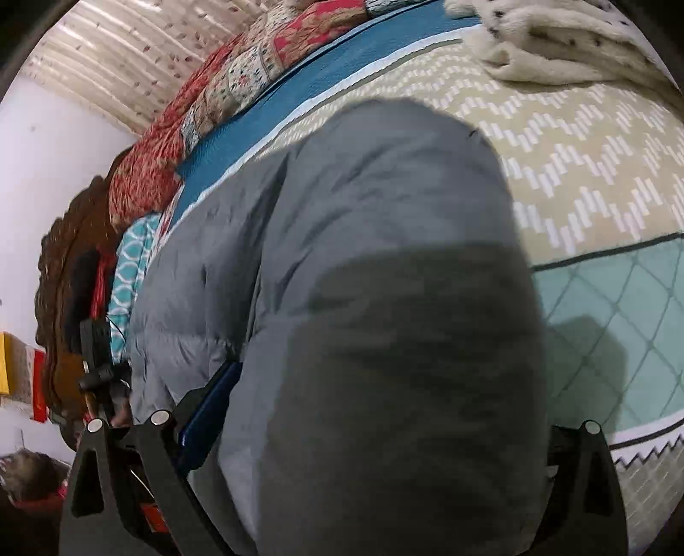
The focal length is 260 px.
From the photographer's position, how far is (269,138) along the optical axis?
0.366m

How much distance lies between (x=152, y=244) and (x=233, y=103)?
26.17 inches

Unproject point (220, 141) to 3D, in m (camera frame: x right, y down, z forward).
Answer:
(-0.351, -0.428, 0.598)

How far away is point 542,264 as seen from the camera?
9.2 cm

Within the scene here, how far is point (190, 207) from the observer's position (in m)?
0.548

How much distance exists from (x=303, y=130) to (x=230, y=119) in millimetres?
508

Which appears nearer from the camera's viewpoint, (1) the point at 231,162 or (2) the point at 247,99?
(1) the point at 231,162

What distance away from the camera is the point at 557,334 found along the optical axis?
81 millimetres

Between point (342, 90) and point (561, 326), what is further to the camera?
point (342, 90)

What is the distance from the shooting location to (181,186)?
793 mm

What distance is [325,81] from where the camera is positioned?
0.323 meters

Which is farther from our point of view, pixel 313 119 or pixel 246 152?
pixel 246 152

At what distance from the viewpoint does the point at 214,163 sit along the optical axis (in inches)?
21.58

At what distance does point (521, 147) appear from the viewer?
11.0 cm

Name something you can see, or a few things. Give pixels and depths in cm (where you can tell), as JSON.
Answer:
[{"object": "red patterned quilt", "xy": [222, 94], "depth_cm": 51.8}, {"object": "wooden headboard", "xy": [65, 273]}, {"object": "white spotted fleece", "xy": [556, 47]}]

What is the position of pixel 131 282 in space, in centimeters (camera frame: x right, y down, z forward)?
(-84.8, -3.8, 79.6)

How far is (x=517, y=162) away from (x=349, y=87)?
0.262 m

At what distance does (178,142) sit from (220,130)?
0.192 meters
